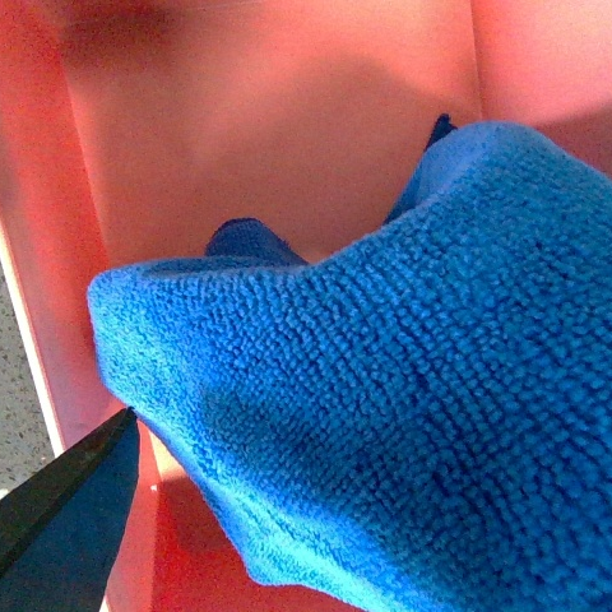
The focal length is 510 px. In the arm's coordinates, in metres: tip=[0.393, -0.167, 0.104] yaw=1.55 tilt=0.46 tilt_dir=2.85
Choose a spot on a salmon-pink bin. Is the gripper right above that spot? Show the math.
Salmon-pink bin: at (273, 126)
Spot straight below the gripper: (339, 426)
Offset right in the image: about -0.001 m
Offset up in the image: about 0.103 m
Image right, in the arm's axes = (cos(yaw), sin(yaw)) = (cos(1.55), sin(1.55)) = (0.021, 1.000)
Image up, in the arm's axes = (-sin(yaw), cos(yaw)) = (-1.000, 0.021)
Move = offset right * image right + offset up * image up = -0.001 * (0.021, 1.000) + 0.103 * (-1.000, 0.021) = (-0.103, 0.001) m
Goal = tip + move = (0.393, -0.167) + (-0.103, 0.001) = (0.290, -0.166) m
Distance to move = sqrt((-0.103)^2 + 0.001^2) = 0.103 m
Lined up (within 0.02 m)? 0.103 >= 0.02, so no
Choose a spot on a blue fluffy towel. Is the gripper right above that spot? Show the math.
Blue fluffy towel: at (454, 381)
Spot straight below the gripper: (339, 426)
Offset right in the image: about 0.008 m
Offset up in the image: about 0.016 m
Image right, in the arm's axes = (cos(yaw), sin(yaw)) = (cos(1.55), sin(1.55)) = (0.021, 1.000)
Image up, in the arm's axes = (-sin(yaw), cos(yaw)) = (-1.000, 0.021)
Move = offset right * image right + offset up * image up = 0.008 * (0.021, 1.000) + 0.016 * (-1.000, 0.021) = (-0.016, 0.008) m
Goal = tip + move = (0.393, -0.167) + (-0.016, 0.008) = (0.377, -0.159) m
Distance to move = sqrt((-0.016)^2 + 0.008^2) = 0.018 m
Lined up (within 0.02 m)? 0.018 < 0.02, so yes
